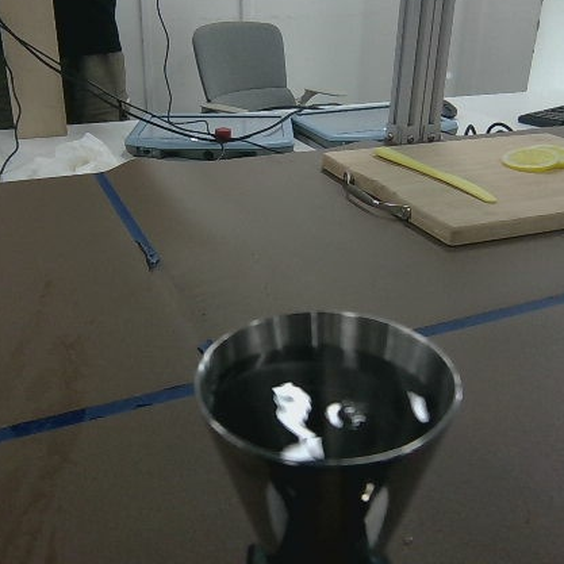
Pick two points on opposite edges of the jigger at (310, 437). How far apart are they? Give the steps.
Actual size ~ 6.2 cm
Edge pixels: (213, 437), (438, 437)
Apparent size = 438 - 213 = 225 px
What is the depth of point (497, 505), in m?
0.267
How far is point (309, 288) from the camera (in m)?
0.444
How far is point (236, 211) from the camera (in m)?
0.582
